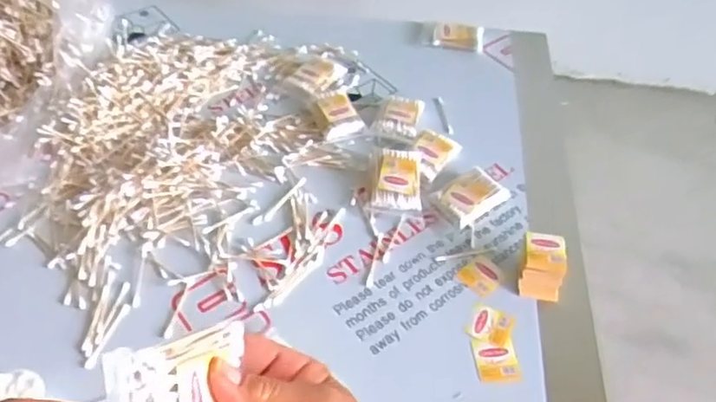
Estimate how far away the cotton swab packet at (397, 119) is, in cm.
81.0
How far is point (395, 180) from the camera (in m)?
0.716
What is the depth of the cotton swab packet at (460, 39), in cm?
94.5
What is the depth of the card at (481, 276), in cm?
65.9
